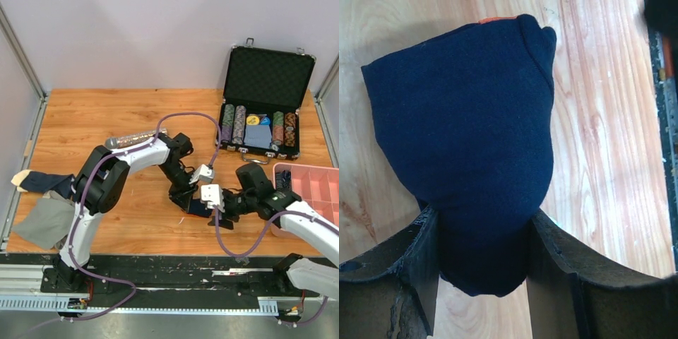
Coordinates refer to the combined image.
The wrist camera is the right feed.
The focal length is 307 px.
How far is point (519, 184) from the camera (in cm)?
11.2
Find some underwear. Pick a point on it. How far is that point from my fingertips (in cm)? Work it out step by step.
Where the fingertips would meet: at (484, 208), depth ≈ 14.9 cm
Underwear: at (464, 127), depth ≈ 10.5 cm
Forward = object depth - fingertip depth = 10.5 - 14.9 = -4.4 cm
Right of the fingertips ≈ -0.6 cm
Down from the fingertips ≈ -3.3 cm
Total distance = √(forward² + right² + down²) = √((-4.4)² + (-0.6)² + (-3.3)²) = 5.5 cm
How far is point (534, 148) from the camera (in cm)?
11.1
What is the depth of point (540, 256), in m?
0.11
